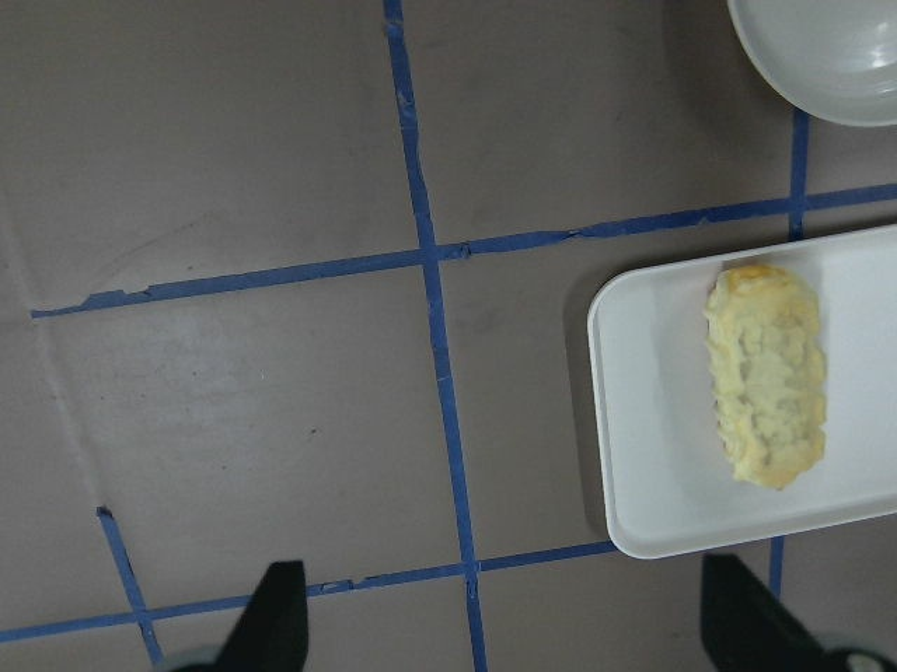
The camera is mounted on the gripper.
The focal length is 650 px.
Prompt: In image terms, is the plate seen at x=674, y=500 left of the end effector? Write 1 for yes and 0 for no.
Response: 0

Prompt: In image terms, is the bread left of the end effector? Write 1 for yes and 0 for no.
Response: 0

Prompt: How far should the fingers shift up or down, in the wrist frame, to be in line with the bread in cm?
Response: Up: 1.9 centimeters

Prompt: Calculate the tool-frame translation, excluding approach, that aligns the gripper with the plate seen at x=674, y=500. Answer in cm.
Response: Right: 15.1 centimeters; down: 9.3 centimeters

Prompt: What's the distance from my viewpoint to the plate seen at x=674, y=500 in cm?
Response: 47.8 centimeters

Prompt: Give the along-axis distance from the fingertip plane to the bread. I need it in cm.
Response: 24.4 centimeters

